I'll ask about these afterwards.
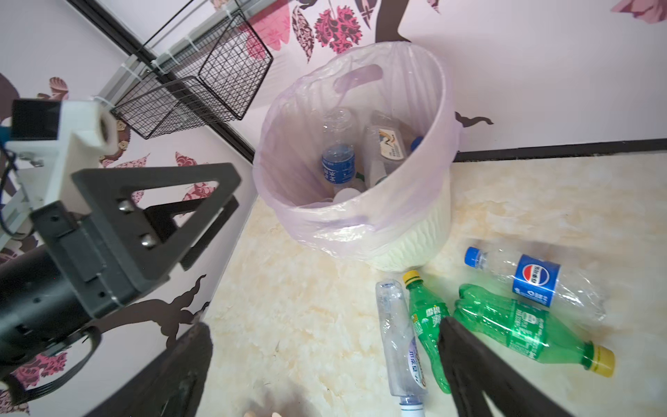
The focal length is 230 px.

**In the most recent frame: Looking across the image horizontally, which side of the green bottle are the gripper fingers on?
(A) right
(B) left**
(B)

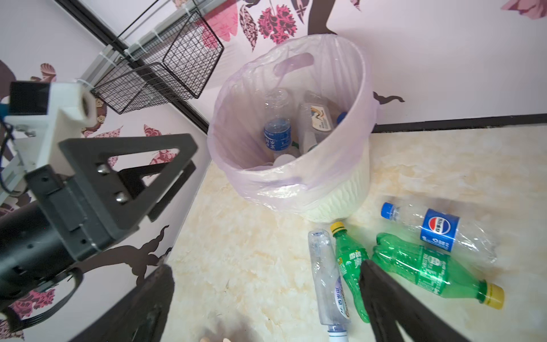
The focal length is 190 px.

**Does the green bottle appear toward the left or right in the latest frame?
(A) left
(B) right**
(B)

